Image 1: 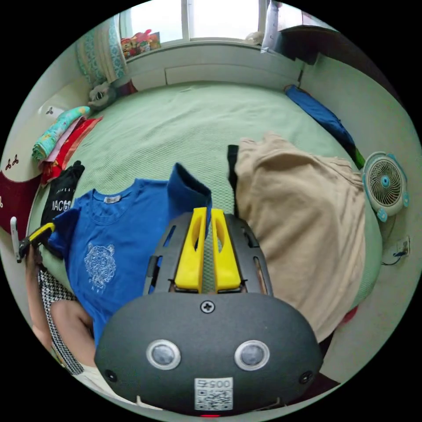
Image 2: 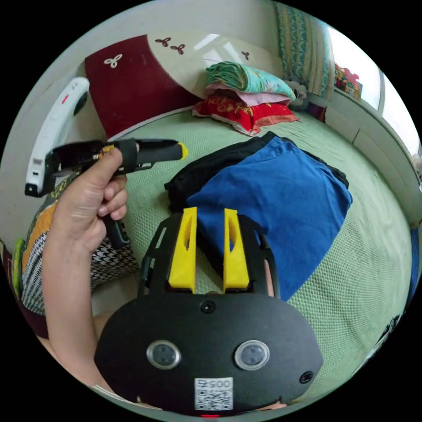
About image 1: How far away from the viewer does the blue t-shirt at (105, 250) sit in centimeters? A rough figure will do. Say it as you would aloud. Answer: twenty-four centimetres
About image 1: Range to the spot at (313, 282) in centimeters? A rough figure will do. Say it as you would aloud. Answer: nine centimetres
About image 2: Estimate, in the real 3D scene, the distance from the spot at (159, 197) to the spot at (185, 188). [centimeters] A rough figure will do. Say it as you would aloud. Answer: nine centimetres
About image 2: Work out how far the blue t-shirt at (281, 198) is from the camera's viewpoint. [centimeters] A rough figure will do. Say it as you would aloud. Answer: nineteen centimetres
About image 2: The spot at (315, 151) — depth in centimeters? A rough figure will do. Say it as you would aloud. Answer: forty-one centimetres
